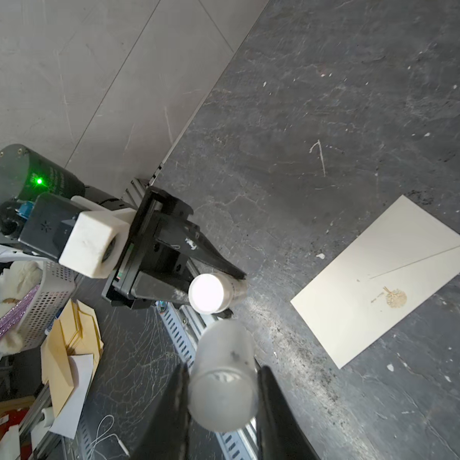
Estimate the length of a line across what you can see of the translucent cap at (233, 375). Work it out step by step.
Physical size ~ 2.2 cm
Opposite edges: (190, 375), (257, 375)
Size in the image = 257 - 190 = 67 px
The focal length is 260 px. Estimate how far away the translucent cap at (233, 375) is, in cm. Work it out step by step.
Depth = focal length * physical size / size in the image = 260 * 2.2 / 67 = 8.5 cm
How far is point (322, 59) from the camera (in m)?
0.494
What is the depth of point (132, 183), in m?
0.785
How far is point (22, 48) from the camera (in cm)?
50.3
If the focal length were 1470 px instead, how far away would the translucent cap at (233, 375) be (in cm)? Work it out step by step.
Depth = focal length * physical size / size in the image = 1470 * 2.2 / 67 = 48.3 cm
